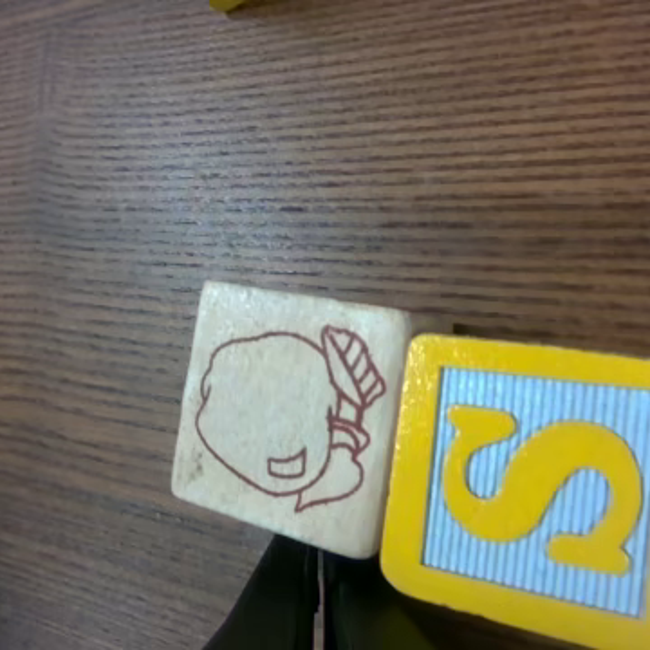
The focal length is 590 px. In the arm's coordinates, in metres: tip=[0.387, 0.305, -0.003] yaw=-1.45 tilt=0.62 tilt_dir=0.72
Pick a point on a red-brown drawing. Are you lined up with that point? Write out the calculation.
Red-brown drawing: at (287, 419)
Where the gripper would land if lowered straight down: (335, 526)
Error right in the image: about 0.005 m, after correcting for the viewing angle (in raw pixels, the point is left of the landing spot)
Error up in the image: about 0.021 m
Image right, in the arm's axes = (cos(yaw), sin(yaw)) = (cos(-1.45), sin(-1.45)) = (0.121, -0.993)
Image up, in the arm's axes = (-sin(yaw), cos(yaw)) = (0.993, 0.121)
Move = error right * image right + error up * image up = 0.005 * (0.121, -0.993) + 0.021 * (0.993, 0.121) = (0.021, -0.002) m
Target = tip + move = (0.387, 0.305) + (0.021, -0.002) = (0.408, 0.303) m
Distance to move = sqrt(0.021^2 + (-0.002)^2) = 0.021 m
Lined up (within 0.02 m)? 0.021 >= 0.02, so no
